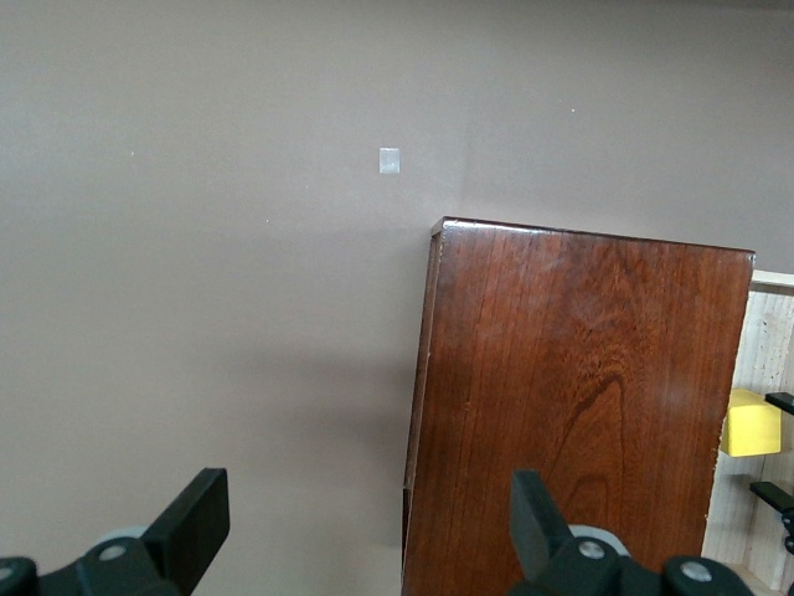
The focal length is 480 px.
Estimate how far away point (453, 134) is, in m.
0.581
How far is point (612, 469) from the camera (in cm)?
40.7
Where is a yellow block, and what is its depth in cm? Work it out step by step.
Position in the image: (751, 433)
Edge pixels: (751, 391), (751, 455)
Size in pixels = 455 - 391 = 64 px
True size ≈ 6.0 cm
Distance = focal length * true size / size in pixels = 480 * 6.0 / 64 = 45.0 cm
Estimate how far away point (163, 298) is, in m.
0.601
